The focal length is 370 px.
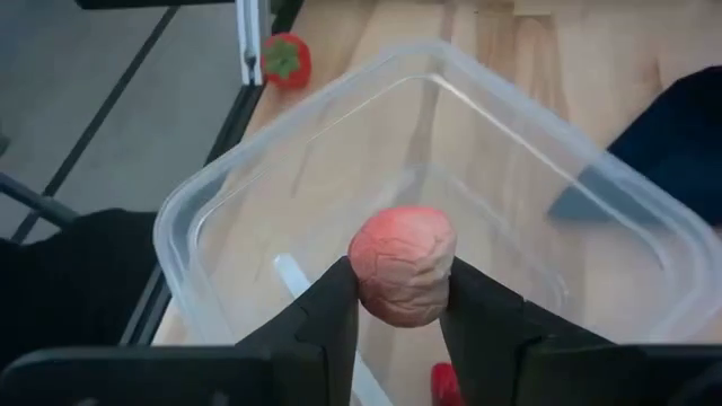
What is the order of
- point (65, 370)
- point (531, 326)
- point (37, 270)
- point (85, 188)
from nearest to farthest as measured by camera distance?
point (65, 370)
point (531, 326)
point (37, 270)
point (85, 188)

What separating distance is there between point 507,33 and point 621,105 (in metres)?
0.100

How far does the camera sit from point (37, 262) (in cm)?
56.8

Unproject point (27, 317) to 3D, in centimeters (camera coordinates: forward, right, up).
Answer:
(51.5, -47.2, -15.9)

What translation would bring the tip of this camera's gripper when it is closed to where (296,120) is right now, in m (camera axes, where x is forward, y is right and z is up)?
(0.077, -0.044, 0.061)

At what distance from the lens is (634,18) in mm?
262

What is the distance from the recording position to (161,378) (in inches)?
1.41

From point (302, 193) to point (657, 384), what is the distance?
0.220 metres

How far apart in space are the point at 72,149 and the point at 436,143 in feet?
6.420

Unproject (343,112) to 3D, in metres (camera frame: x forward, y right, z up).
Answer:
(0.192, -0.010, 0.048)

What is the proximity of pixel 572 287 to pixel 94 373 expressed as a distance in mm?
202

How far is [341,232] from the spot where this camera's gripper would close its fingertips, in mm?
121

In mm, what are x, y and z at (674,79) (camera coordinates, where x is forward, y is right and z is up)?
(228, 195, 78)

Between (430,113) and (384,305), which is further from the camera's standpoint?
(430,113)

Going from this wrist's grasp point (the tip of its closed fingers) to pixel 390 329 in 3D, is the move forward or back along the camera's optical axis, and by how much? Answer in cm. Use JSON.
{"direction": "forward", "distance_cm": 8.6}

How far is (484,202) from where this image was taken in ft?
0.714

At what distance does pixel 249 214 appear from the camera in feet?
0.820

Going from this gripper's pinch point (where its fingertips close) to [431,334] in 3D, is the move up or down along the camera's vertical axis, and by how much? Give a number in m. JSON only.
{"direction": "down", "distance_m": 0.048}

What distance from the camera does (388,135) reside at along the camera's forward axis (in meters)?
0.256

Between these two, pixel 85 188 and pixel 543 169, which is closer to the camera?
pixel 543 169

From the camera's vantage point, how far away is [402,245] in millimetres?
90

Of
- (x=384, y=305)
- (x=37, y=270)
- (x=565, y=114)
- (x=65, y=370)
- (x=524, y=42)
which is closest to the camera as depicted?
(x=65, y=370)

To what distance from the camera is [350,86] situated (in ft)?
0.627

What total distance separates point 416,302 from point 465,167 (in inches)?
6.20

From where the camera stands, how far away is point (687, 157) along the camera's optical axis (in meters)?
0.190

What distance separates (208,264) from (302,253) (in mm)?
65

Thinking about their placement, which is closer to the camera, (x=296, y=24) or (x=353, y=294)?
(x=353, y=294)
